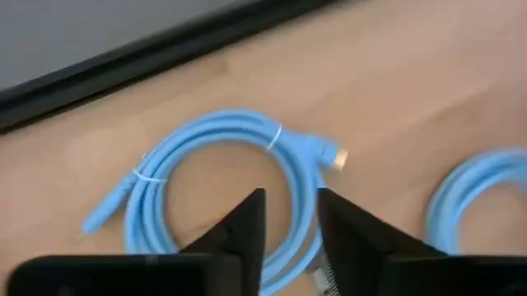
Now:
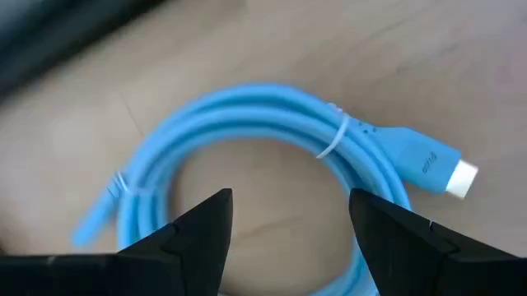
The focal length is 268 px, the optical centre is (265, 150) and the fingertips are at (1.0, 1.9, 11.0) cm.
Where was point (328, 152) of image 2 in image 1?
[272, 145]
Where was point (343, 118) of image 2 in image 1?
[279, 122]
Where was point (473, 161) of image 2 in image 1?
[345, 148]
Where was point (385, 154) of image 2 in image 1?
[302, 143]
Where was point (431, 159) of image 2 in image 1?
[324, 148]
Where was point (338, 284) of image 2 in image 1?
[284, 244]
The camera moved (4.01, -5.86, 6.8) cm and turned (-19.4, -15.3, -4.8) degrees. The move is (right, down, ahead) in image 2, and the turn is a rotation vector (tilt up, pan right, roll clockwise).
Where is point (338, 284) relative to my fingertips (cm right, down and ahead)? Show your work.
In image 1: (284, 244)
Lens distortion: small
With the camera's turn undone = (284, 244) rotated by (19.4, 15.3, 4.8) degrees = (352, 156)
Parallax in y = 156 - 284 = -128 px
Pixels from centre = 156 - 150 = 6 px
Depth = (focal length · move down - pixels from centre · move ahead) / parallax = (268 · (-5.86) - 6 · 6.8) / (-128) = (-1570.48 - 40.8) / (-128) = -1611.28 / (-128) = 12.6 cm
Right of the camera = (x - centre x) · depth / focal length = (338 - 265) · 12.6 / 268 = 3.4 cm
Down from the camera = (y - centre y) · depth / focal length = (284 - 150) · 12.6 / 268 = 6.3 cm
From the fingertips = (right, down, depth) - fingertips = (3.4, 6.3, 12.6) - (1.0, 1.9, 11.0) = (2.4, 4.4, 1.6) cm
Between the fingers? no
